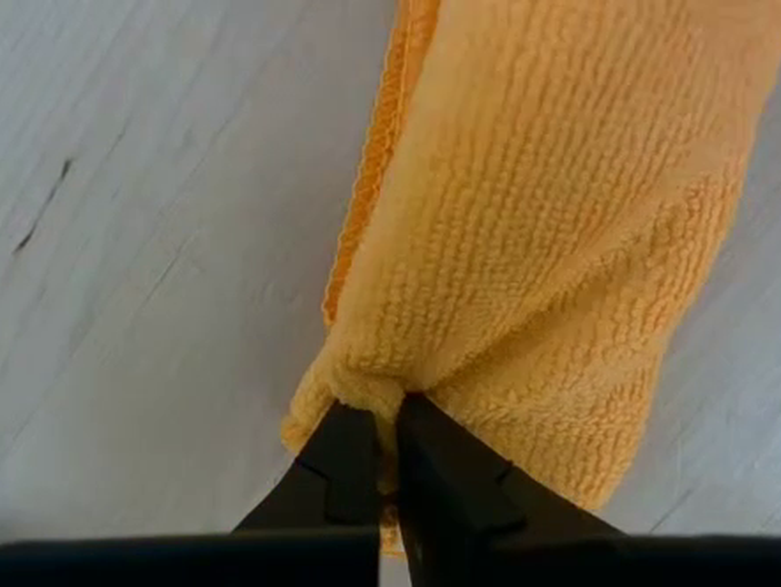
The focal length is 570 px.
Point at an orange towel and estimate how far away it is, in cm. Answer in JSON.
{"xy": [568, 108], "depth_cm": 8.4}
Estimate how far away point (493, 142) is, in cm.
8.6
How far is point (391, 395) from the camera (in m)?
0.097
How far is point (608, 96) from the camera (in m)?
0.084
